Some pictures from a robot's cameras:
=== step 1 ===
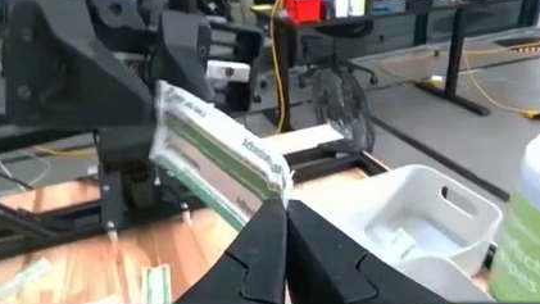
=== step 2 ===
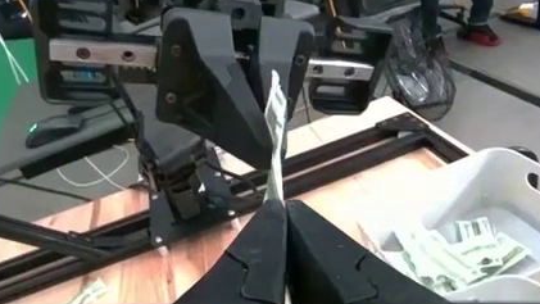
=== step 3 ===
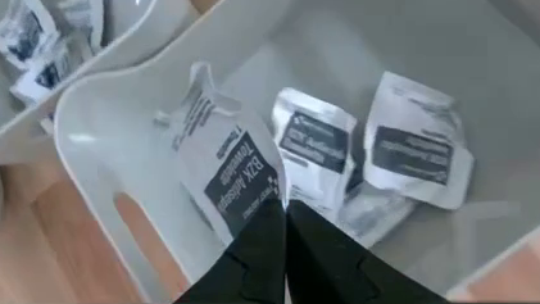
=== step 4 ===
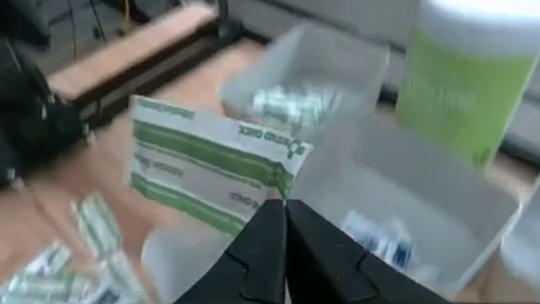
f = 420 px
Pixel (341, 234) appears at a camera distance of 0.08m.
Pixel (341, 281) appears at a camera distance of 0.07m.
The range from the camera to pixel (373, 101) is 0.54m.
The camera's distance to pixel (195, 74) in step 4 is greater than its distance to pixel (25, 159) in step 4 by 0.13m.
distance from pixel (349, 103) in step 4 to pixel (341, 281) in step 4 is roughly 0.52m
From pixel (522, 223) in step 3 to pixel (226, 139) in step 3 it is 0.09m.
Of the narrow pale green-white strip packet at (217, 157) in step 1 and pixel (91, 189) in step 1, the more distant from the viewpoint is pixel (91, 189) in step 1.
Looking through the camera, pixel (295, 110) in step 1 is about 2.99m away.
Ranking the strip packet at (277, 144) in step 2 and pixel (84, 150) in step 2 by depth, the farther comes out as pixel (84, 150) in step 2.
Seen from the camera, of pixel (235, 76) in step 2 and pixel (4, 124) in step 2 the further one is pixel (4, 124) in step 2.
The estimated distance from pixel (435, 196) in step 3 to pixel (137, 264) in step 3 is 0.13m.
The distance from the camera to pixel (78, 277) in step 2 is 0.57m.
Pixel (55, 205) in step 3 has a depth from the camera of 0.24m.
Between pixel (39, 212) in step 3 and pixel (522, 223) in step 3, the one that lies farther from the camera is pixel (39, 212) in step 3.
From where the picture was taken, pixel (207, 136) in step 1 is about 0.14m away.
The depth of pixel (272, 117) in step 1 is 2.97m.
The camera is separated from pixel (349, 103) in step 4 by 0.57m.
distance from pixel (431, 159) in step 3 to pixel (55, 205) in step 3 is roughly 0.21m
